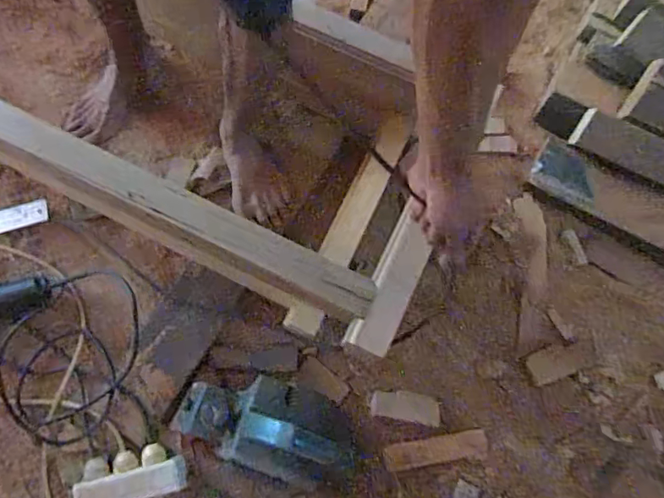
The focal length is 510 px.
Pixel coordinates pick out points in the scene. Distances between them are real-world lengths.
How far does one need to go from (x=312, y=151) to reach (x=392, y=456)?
1.724ft

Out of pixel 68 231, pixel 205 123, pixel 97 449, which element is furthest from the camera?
pixel 205 123

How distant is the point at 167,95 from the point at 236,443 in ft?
2.111

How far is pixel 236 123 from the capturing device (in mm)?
874

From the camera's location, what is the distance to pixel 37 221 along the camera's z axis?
884 mm

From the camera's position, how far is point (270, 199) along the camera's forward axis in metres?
0.878

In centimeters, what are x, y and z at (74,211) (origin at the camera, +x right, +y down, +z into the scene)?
(-46.7, -6.8, 89.5)

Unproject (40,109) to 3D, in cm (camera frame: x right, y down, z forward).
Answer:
(-58.0, -27.7, 96.9)

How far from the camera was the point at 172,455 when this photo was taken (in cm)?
76.9

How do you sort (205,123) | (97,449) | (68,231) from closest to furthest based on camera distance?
(97,449)
(68,231)
(205,123)

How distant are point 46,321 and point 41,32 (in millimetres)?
592

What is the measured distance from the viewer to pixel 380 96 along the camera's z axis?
83.4 centimetres

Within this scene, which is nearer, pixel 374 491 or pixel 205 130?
pixel 374 491

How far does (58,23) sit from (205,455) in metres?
0.881

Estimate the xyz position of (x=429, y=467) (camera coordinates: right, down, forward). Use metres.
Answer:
(0.157, 0.358, 0.861)

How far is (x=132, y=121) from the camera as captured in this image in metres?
0.950

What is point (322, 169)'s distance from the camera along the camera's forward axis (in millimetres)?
873

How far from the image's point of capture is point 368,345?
640 mm

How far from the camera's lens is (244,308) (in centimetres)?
86.7

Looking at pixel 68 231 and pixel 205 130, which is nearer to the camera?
pixel 68 231

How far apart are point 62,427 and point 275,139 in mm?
581

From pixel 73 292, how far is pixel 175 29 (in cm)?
51.9

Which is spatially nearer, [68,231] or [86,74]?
[68,231]
